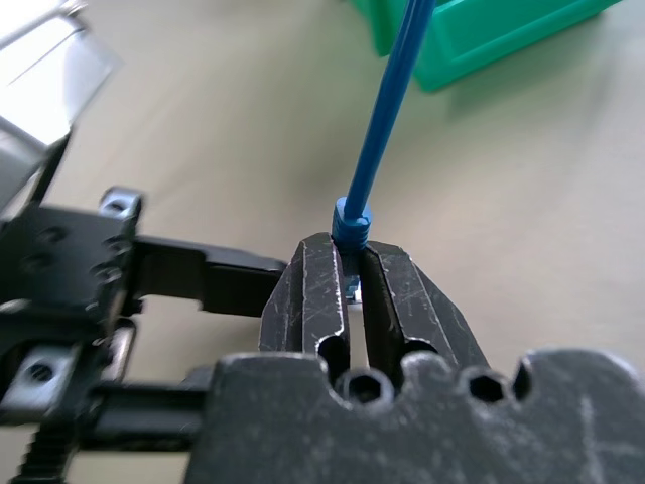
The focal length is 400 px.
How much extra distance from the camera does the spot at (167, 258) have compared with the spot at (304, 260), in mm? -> 38 mm.
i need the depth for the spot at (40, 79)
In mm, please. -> 64 mm.
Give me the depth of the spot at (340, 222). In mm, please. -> 90 mm.
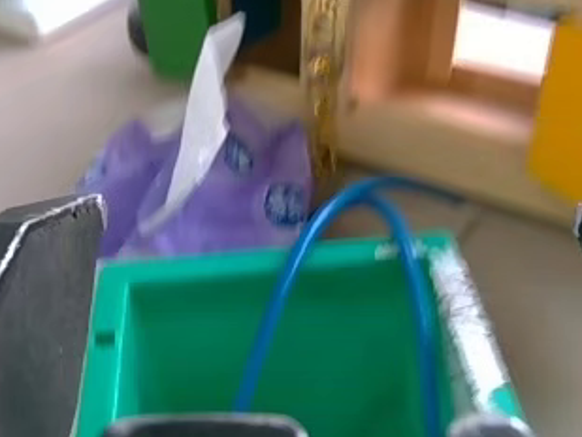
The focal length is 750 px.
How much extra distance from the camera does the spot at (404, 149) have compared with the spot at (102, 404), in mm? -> 207 mm.
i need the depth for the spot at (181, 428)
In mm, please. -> 53 mm.
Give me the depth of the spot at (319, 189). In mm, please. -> 402 mm.
